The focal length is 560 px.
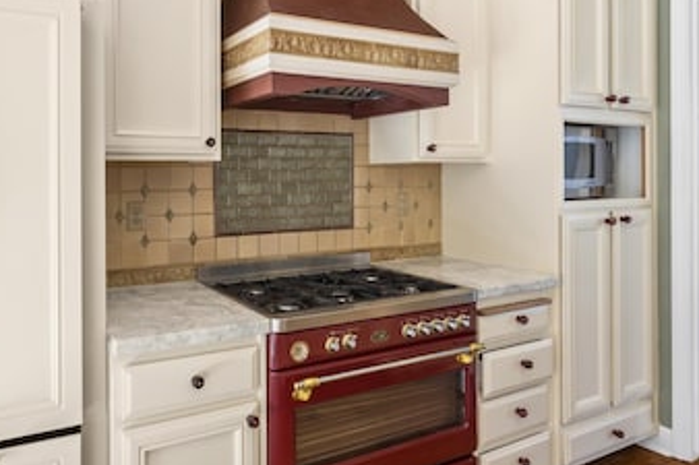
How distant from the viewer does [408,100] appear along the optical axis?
2.37 meters

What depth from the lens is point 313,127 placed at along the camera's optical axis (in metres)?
2.58

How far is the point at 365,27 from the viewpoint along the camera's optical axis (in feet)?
6.56

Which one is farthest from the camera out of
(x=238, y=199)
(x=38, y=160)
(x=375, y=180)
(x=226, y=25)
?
(x=375, y=180)

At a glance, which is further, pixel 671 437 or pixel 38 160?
pixel 671 437

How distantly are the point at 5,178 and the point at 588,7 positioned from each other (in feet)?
8.10

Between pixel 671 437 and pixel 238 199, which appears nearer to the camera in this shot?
pixel 238 199

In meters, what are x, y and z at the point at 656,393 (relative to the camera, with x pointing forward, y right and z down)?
(3.08, 1.41, 0.75)

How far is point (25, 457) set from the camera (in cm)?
133

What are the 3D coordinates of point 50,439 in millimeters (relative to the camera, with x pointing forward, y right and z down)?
(1364, -775, 537)

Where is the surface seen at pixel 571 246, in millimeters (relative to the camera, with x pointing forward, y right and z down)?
(2632, 905, 49)

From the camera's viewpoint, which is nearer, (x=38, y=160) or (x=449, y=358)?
(x=38, y=160)

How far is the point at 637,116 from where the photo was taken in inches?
114

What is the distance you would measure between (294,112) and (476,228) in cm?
108

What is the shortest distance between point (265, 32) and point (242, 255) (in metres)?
0.99

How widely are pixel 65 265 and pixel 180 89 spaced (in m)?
0.78

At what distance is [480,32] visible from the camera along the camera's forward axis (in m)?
2.69

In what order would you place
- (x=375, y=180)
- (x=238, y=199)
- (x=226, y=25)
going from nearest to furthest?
(x=226, y=25)
(x=238, y=199)
(x=375, y=180)

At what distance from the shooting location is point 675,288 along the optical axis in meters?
2.98

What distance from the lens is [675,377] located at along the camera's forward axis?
120 inches

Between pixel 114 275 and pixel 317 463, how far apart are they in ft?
3.24

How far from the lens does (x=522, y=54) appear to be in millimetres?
2630

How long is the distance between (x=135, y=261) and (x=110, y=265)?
100mm
